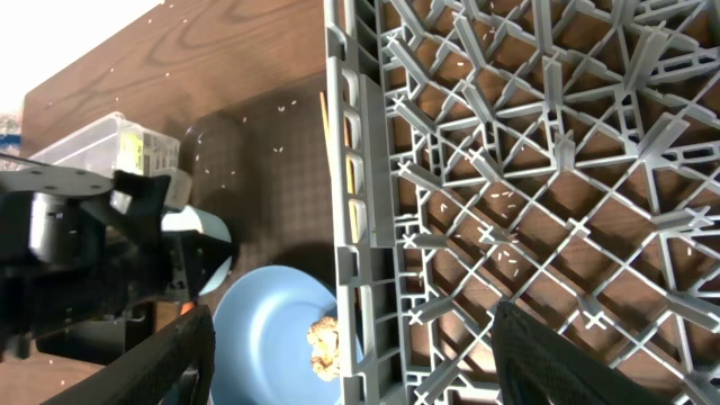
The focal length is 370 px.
The z-distance from the camera to point x=286, y=33 is 47.4 cm.
Looking through the camera, point x=487, y=324 is about 8.3 cm away.
Measured from the camera, point x=228, y=212 is 48.0 cm away.
When point x=559, y=360 and point x=196, y=224 are compared by camera distance, the farther is point x=196, y=224.
Measured from the camera, point x=541, y=299 is 29.1 cm away.
